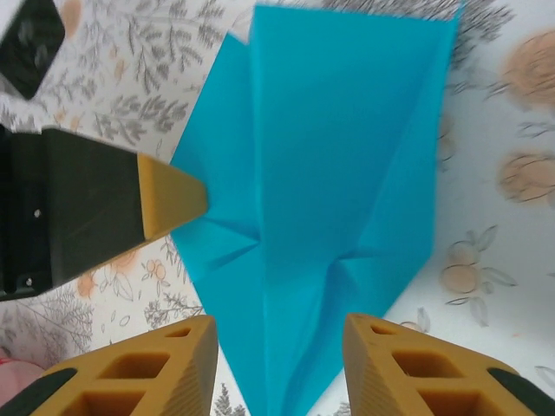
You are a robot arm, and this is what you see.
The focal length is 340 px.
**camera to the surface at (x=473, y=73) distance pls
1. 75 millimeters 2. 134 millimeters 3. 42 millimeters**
2

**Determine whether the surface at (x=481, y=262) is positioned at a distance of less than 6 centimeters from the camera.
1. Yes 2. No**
2

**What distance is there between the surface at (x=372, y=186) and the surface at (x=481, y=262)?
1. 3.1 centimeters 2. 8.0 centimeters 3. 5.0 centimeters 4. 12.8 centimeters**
3

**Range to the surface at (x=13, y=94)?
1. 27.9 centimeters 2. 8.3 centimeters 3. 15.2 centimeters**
3

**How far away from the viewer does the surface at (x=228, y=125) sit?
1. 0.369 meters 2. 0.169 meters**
2

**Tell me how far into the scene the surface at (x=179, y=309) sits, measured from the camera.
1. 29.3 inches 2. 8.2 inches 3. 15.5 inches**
2

